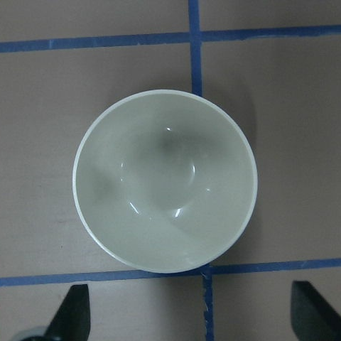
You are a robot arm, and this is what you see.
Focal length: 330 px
Q: At what distance from the camera does the bowl located at 165,181 appear? Measure in mm.
A: 339
Q: Set the gripper width for the bowl located at 165,181: how wide is it? Measure in mm.
A: 153
